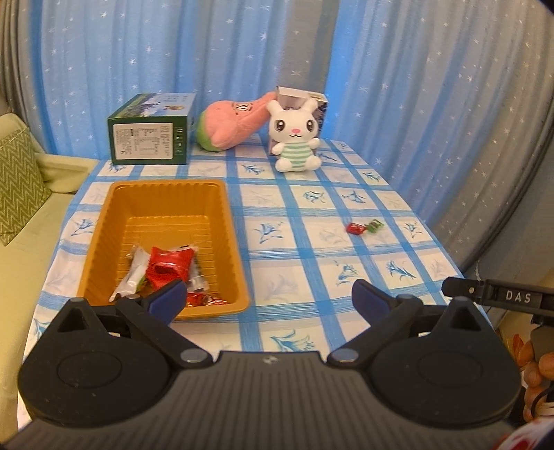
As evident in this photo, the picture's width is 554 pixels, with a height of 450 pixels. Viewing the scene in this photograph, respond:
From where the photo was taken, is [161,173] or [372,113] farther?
[372,113]

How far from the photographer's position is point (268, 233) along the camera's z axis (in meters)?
0.473

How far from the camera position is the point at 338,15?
0.644 meters

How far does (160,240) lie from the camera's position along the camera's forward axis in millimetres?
414

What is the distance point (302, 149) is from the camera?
619 millimetres

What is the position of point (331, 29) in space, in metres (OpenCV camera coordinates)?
(0.197, -0.610, 0.651)

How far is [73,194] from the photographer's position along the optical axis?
3.079 feet

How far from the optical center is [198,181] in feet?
1.496

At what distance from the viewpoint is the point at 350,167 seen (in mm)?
748

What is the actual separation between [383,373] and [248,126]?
68.0 centimetres

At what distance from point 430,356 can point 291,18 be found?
859 millimetres

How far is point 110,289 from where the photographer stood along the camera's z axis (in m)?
0.306

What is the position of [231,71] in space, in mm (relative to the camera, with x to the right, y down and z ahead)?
(-135, -520, 797)

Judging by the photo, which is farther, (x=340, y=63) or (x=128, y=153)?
(x=340, y=63)

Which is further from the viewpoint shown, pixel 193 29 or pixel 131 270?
pixel 193 29

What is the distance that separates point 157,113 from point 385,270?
23.47 inches

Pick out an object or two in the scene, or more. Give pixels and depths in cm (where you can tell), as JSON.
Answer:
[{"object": "tray", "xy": [227, 221], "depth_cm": 38.7}, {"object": "pale green sofa", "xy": [21, 270]}, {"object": "pink plush", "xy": [232, 126], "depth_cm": 62.8}, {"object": "white rabbit toy", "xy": [294, 140], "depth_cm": 60.6}, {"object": "green box", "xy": [150, 140], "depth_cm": 54.8}]

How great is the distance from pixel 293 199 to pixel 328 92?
1.714ft
